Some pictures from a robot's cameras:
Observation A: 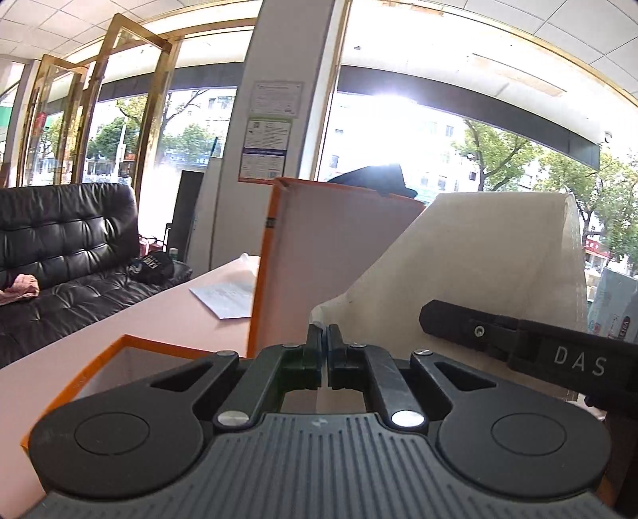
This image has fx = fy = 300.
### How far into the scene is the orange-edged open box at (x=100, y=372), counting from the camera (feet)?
~0.7 feet

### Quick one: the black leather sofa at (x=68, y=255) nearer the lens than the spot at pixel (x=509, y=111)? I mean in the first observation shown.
Yes

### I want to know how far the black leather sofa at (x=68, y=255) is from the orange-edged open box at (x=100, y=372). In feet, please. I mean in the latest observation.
~5.3 feet

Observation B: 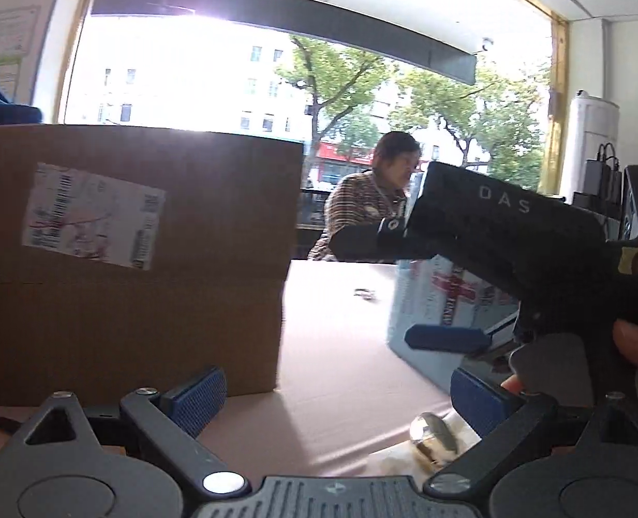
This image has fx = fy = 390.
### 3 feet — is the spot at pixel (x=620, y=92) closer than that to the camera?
No

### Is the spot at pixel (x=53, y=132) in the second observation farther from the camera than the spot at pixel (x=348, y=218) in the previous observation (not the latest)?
No

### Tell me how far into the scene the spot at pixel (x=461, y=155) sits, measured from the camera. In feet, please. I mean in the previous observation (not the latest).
~11.1 feet

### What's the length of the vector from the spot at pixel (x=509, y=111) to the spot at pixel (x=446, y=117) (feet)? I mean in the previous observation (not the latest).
~2.9 feet

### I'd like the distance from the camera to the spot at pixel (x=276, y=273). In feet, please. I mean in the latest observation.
~1.2 feet

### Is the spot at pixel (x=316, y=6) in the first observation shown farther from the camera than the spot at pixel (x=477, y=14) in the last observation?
No

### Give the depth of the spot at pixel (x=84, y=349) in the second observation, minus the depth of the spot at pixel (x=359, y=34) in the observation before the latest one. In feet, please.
-7.0 feet

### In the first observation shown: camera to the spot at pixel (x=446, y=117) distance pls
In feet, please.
~10.8 feet

